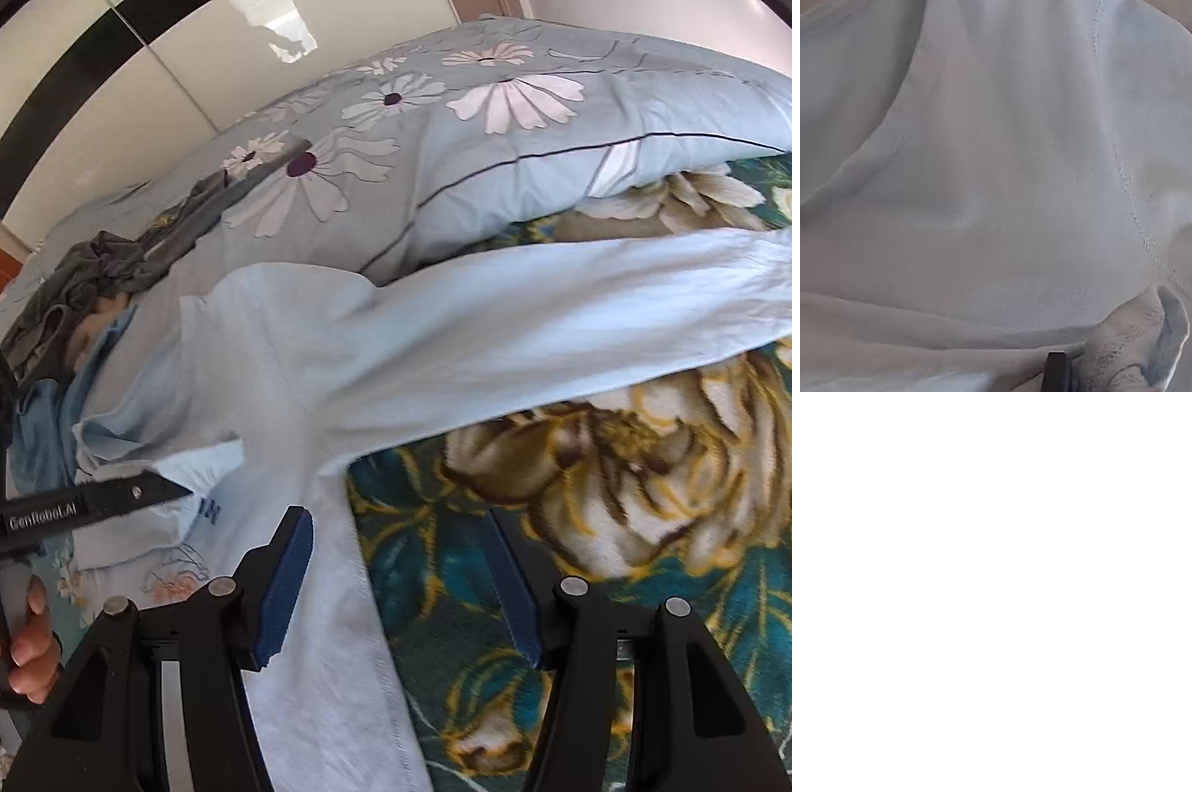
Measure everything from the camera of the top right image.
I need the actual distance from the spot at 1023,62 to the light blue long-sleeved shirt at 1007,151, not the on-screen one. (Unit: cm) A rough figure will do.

approx. 4 centimetres

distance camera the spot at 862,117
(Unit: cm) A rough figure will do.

approx. 15 centimetres

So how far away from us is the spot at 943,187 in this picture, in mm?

approx. 147 millimetres

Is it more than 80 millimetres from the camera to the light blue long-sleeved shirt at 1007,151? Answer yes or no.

yes

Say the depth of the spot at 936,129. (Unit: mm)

approx. 147 millimetres

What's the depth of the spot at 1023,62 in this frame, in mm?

approx. 164 millimetres

